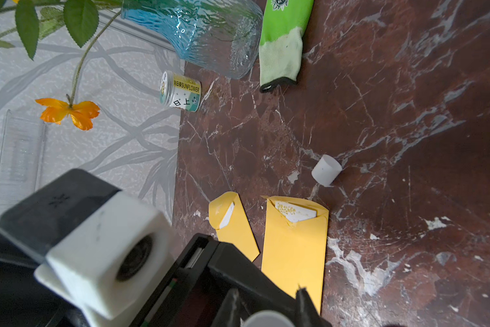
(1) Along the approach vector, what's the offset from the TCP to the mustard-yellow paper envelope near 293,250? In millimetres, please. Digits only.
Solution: 146
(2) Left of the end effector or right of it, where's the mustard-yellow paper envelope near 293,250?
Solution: right
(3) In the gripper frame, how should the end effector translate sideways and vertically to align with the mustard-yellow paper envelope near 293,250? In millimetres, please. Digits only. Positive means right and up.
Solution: (34, -119)
